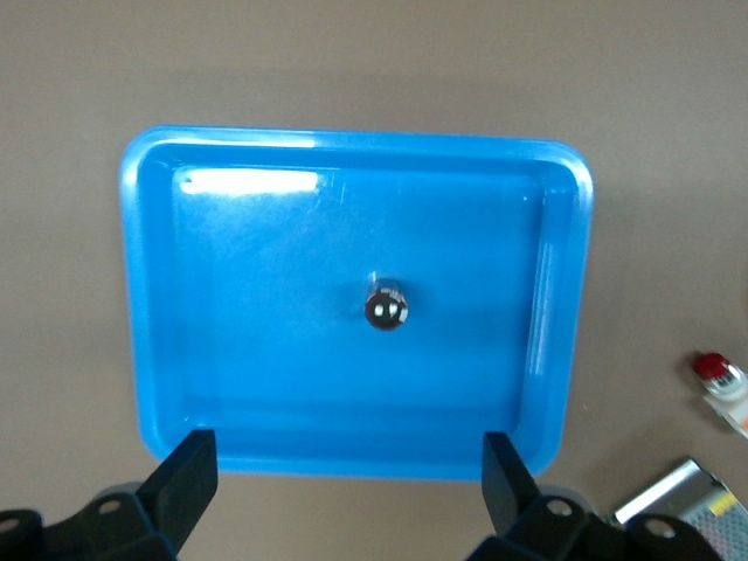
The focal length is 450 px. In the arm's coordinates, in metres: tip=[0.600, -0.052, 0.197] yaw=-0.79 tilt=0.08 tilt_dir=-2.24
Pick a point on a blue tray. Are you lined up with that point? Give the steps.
Blue tray: pixel (263, 233)
Spot straight below the gripper: (362, 320)
Error right in the picture ≈ -0.075 m
Error up in the picture ≈ 0.071 m
Picture right, in the arm's axes = (cos(yaw), sin(yaw)) = (cos(-0.79), sin(-0.79)) = (0.704, -0.710)
Picture up, in the arm's axes = (-sin(yaw), cos(yaw)) = (0.710, 0.704)
Move = error right × picture right + error up × picture up = -0.075 × (0.704, -0.710) + 0.071 × (0.710, 0.704) = (-0.002, 0.103) m
Goal = tip + move = (0.600, -0.052) + (-0.002, 0.103) = (0.598, 0.051) m
Length of the move = √((-0.002)² + 0.103²) = 0.103 m
Lined up (within 0.02 m)? 0.103 ≥ 0.02, so no
